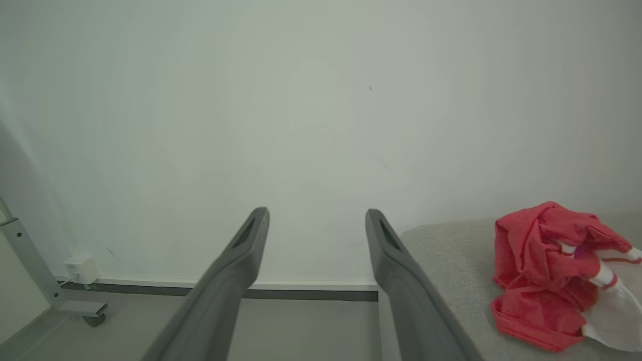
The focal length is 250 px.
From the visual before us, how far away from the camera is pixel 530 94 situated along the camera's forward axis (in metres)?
0.460

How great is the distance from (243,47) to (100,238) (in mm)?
776

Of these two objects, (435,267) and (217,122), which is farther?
(217,122)

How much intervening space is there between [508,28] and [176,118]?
72.4 cm

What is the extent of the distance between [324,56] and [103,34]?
519mm

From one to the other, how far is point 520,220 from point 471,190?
1.136 ft

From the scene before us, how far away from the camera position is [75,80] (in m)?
0.587

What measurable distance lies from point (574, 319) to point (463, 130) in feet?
1.327

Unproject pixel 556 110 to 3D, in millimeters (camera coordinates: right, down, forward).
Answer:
(473, -179, 462)

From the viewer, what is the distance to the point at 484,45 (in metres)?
0.442

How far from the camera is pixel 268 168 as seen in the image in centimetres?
60.8

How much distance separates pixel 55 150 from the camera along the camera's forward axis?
0.678 meters

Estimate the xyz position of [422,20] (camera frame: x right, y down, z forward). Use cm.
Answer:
(19.2, -33.5, 44.3)

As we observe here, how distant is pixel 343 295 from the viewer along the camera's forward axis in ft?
2.406

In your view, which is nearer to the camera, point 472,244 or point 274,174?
point 472,244

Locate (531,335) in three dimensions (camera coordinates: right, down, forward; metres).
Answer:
(0.193, 0.122, 0.210)

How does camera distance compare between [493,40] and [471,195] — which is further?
[471,195]

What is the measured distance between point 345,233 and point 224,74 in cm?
47.7

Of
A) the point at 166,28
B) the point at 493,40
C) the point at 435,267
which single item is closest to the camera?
the point at 435,267

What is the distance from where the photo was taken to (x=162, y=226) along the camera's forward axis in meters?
0.729

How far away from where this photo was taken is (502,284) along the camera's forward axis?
26.9 centimetres

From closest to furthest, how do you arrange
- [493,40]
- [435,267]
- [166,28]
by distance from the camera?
[435,267]
[493,40]
[166,28]

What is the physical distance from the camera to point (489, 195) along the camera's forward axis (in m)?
0.556
